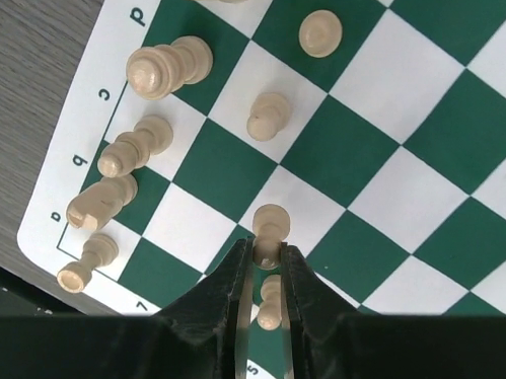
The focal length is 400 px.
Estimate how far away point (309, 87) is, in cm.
15.9
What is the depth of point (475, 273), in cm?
18.5
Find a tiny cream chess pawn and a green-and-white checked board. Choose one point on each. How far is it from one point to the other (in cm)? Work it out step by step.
Tiny cream chess pawn: at (99, 248), depth ≈ 20.0 cm
Green-and-white checked board: at (430, 167), depth ≈ 16.6 cm
Difference in the image plane ≈ 15.8 cm
Depth difference = 20.0 - 16.6 = 3.4 cm
Distance = sqrt(difference in the image plane^2 + depth difference^2) = sqrt(15.8^2 + 3.4^2) = 16.2 cm
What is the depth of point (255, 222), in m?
0.161
